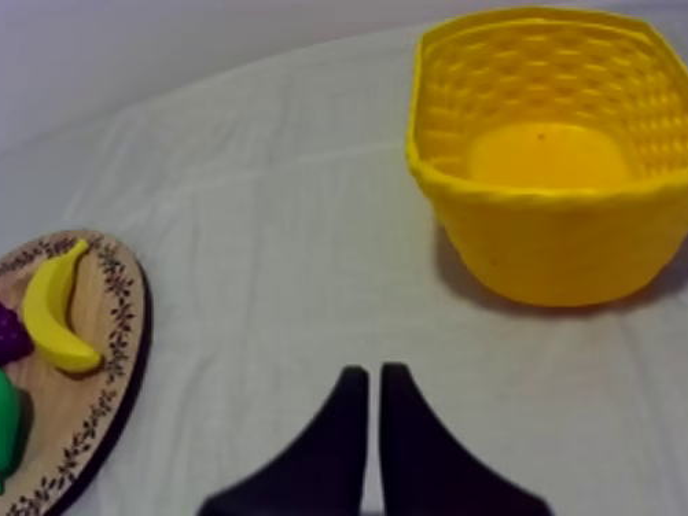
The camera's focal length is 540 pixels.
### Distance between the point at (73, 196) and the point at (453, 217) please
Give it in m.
0.432

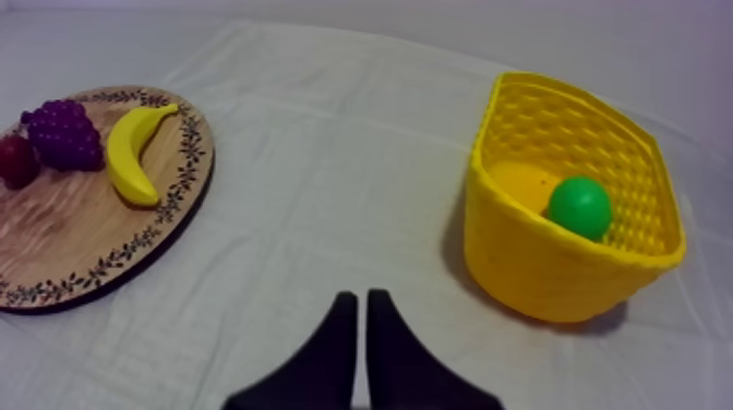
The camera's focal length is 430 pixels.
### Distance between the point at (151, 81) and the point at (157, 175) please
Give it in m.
0.186

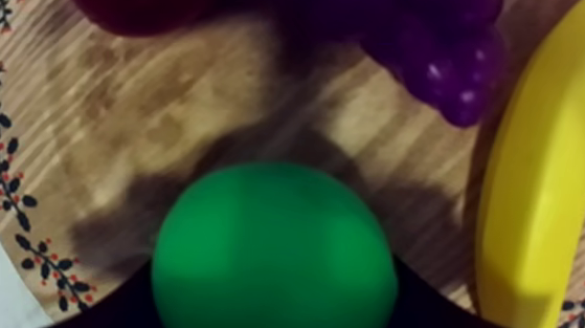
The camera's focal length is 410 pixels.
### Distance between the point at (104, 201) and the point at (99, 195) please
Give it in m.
0.003

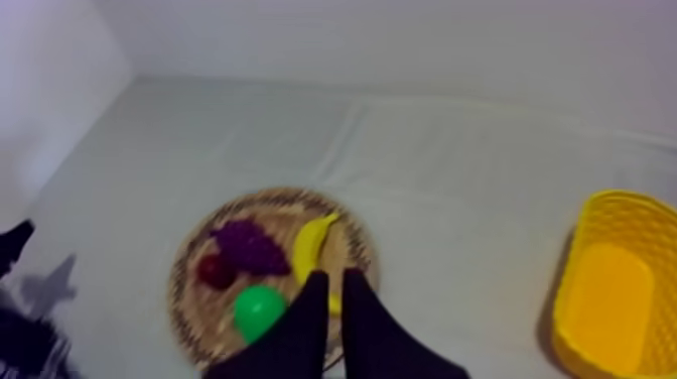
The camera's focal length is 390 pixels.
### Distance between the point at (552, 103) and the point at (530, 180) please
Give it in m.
0.163

